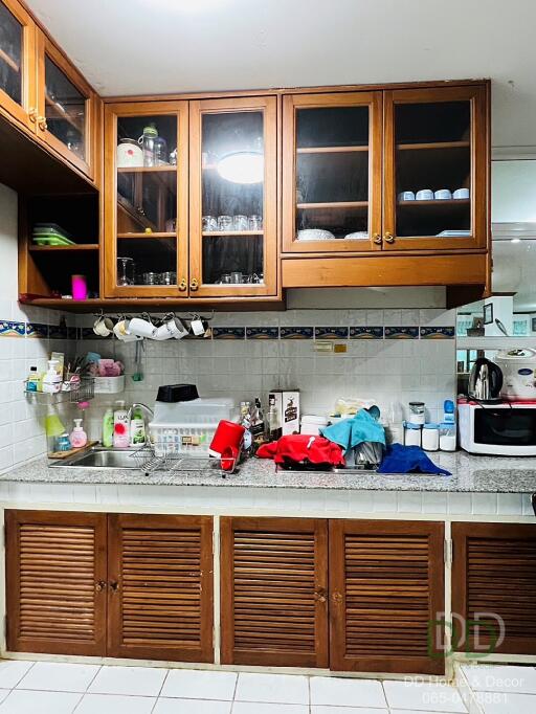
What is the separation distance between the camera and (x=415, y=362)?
2299 millimetres

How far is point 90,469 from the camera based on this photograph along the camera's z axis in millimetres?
1968

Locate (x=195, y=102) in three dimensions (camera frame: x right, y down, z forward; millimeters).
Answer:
(-317, -1110, 1901)

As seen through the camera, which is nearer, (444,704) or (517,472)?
(444,704)

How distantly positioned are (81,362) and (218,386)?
0.75m

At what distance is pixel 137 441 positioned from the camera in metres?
2.31

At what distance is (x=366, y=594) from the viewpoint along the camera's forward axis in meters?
1.69

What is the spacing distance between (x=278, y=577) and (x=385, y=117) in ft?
6.33

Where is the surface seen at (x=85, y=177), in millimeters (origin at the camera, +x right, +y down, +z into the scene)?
(-769, -756, 1838)

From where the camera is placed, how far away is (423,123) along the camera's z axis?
1.86 meters

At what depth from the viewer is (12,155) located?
63.8 inches

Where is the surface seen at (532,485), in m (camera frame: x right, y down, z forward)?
(1.02, 0.50, 1.69)

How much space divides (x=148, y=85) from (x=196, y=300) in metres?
0.93

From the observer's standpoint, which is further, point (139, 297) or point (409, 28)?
point (139, 297)

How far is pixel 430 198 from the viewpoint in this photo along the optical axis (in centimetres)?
187

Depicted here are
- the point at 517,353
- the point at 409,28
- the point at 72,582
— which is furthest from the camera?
the point at 517,353

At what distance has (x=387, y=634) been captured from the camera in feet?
5.52

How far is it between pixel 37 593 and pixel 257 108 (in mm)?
2232

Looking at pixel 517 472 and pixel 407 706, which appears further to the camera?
pixel 517 472

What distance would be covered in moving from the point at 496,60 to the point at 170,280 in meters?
1.56

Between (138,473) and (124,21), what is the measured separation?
5.50 ft

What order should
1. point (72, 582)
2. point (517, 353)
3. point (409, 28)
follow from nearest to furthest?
point (409, 28) < point (72, 582) < point (517, 353)

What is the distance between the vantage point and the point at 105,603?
177 cm
